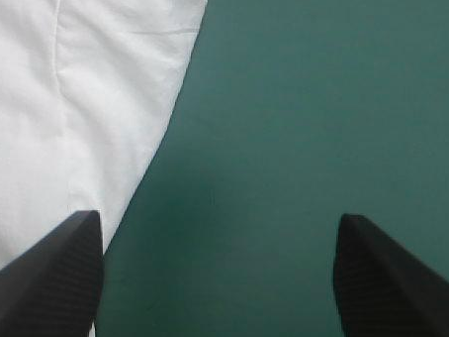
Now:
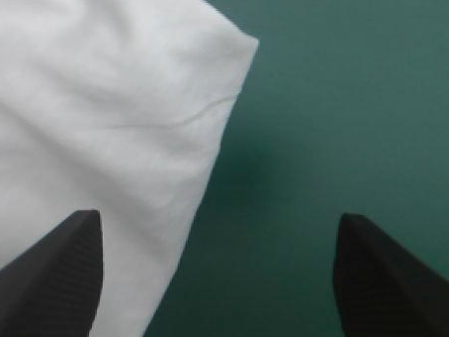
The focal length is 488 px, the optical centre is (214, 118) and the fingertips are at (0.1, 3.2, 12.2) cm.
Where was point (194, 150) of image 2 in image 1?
[175, 52]
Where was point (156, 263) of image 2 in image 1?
[156, 117]
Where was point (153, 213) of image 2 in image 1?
[154, 84]
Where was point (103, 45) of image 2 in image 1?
out of view
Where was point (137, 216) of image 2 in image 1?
[146, 86]
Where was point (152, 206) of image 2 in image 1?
[154, 79]
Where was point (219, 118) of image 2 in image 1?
[188, 41]
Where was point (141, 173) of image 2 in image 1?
[149, 59]
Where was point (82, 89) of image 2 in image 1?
[121, 10]
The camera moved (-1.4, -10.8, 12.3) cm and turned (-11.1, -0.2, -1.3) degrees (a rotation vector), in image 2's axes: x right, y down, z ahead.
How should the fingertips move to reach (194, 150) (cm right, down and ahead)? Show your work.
Match in image 1: (175, 52)
Lens distortion: small
Without the rotation = (175, 52) rotated by (11.1, 0.2, 1.3) degrees = (178, -49)
Parallax in y = -49 − 150 = -199 px
Pixels from centre = -49 − 118 = -167 px
Depth = (focal length × move down − pixels from centre × move ahead) / parallax = (488 × (-10.8) − (-167) × 12.3) / (-199) = (-5270.4 − (-2054.1)) / (-199) = -3216.3 / (-199) = 16.2 cm
Right of the camera = (x − centre x) × depth / focal length = (194 − 214) × 16.2 / 488 = -0.7 cm
Down from the camera = (y − centre y) × depth / focal length = (150 − 118) × 16.2 / 488 = 1.1 cm
Offset = (right, down, depth) − fingertips = (-0.7, 1.1, 16.2) − (0.1, 3.2, 12.2) = (-0.8, -2.1, 4.0) cm
If I closed now, would that point be between the fingertips? no
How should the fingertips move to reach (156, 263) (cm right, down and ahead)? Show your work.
Match in image 1: (156, 117)
Lens distortion: small
Without the rotation = (156, 117) rotated by (11.1, 0.2, 1.3) degrees = (158, 20)
Parallax in y = 20 − 263 = -243 px
Pixels from centre = 20 − 118 = -98 px
Depth = (focal length × move down − pixels from centre × move ahead) / parallax = (488 × (-10.8) − (-98) × 12.3) / (-243) = (-5270.4 − (-1205.4)) / (-243) = -4065 / (-243) = 16.7 cm
Right of the camera = (x − centre x) × depth / focal length = (156 − 214) × 16.7 / 488 = -2.0 cm
Down from the camera = (y − centre y) × depth / focal length = (263 − 118) × 16.7 / 488 = 5.0 cm
Offset = (right, down, depth) − fingertips = (-2.0, 5.0, 16.7) − (0.1, 3.2, 12.2) = (-2.1, 1.8, 4.5) cm
If I closed now, would that point be between the fingertips? no
